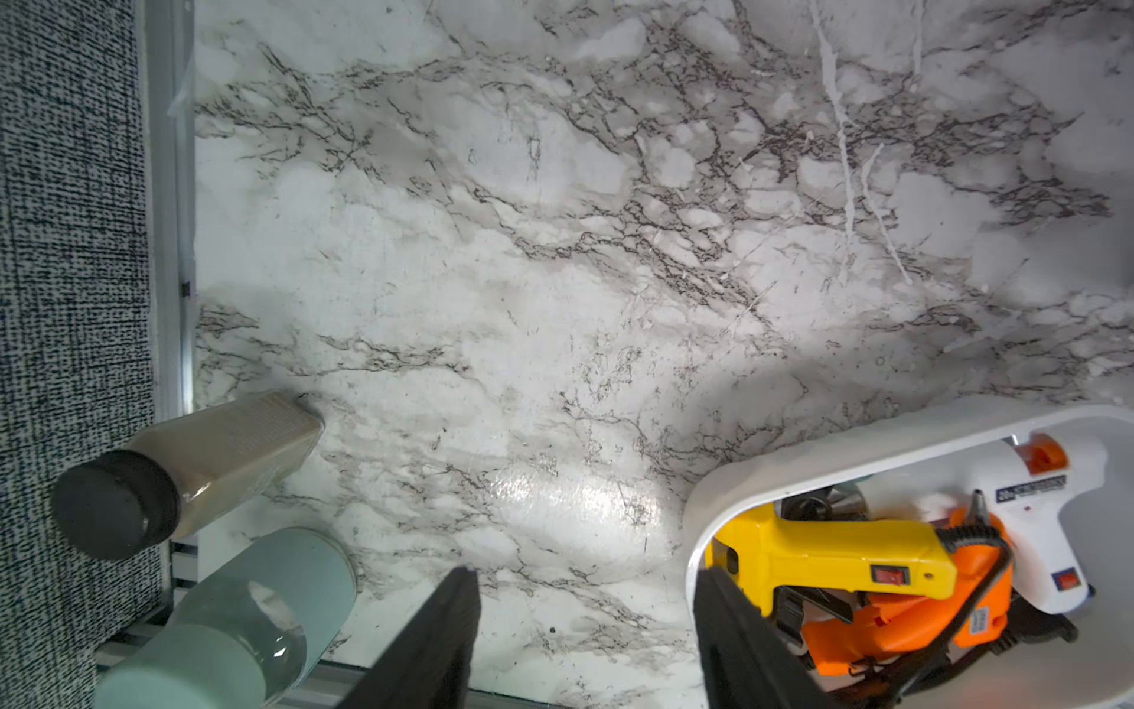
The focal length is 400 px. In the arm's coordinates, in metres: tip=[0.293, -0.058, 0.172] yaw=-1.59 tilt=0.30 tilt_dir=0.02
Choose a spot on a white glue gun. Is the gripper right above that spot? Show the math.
White glue gun: pixel (1029, 476)
Where the gripper would land: (583, 399)
Error right in the picture ≈ 0.214 m
Error up in the picture ≈ -0.017 m
Picture right, in the arm's axes = (cos(yaw), sin(yaw)) = (cos(-1.59), sin(-1.59)) = (-0.019, -1.000)
Picture up, in the arm's axes = (-sin(yaw), cos(yaw)) = (1.000, -0.019)
Move = error right × picture right + error up × picture up = 0.214 × (-0.019, -1.000) + (-0.017) × (1.000, -0.019) = (-0.021, -0.214) m
New position = tip + move = (0.293, -0.058) + (-0.021, -0.214) = (0.272, -0.272) m
Length of the move = √((-0.021)² + (-0.214)²) = 0.215 m
Lined up (within 0.02 m)? 0.215 ≥ 0.02, so no
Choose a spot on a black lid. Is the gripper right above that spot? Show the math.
Black lid: pixel (116, 506)
Where the gripper would land: (583, 399)
Error right in the picture ≈ -0.193 m
Error up in the picture ≈ -0.017 m
Picture right, in the arm's axes = (cos(yaw), sin(yaw)) = (cos(-1.59), sin(-1.59)) = (-0.019, -1.000)
Picture up, in the arm's axes = (-sin(yaw), cos(yaw)) = (1.000, -0.019)
Move = error right × picture right + error up × picture up = -0.193 × (-0.019, -1.000) + (-0.017) × (1.000, -0.019) = (-0.013, 0.193) m
New position = tip + move = (0.293, -0.058) + (-0.013, 0.193) = (0.280, 0.135) m
Length of the move = √((-0.013)² + 0.193²) = 0.193 m
Lined up (within 0.02 m)? 0.193 ≥ 0.02, so no
